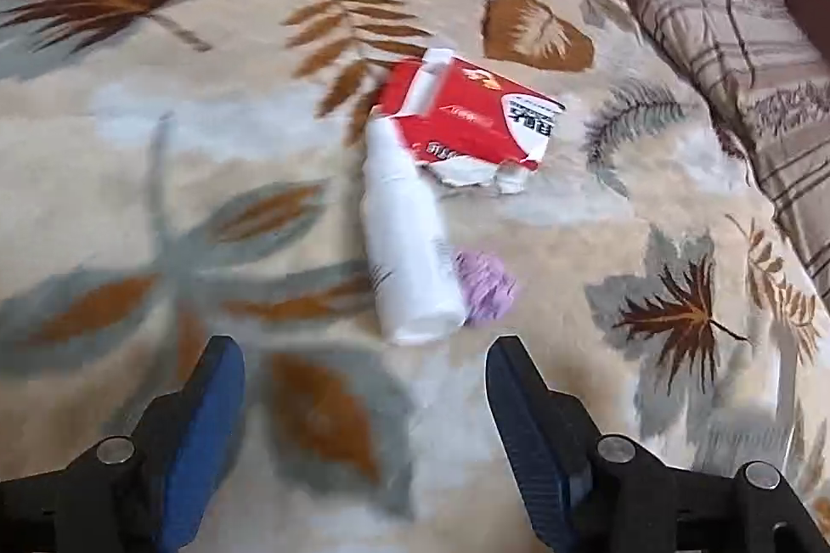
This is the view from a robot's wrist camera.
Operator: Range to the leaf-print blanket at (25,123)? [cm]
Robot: It's 16.5 centimeters away.
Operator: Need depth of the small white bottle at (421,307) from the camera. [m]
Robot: The depth is 0.177 meters.
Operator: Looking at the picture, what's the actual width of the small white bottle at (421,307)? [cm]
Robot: 2.9 centimeters or so.
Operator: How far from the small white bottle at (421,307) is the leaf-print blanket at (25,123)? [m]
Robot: Close to 0.162 meters.
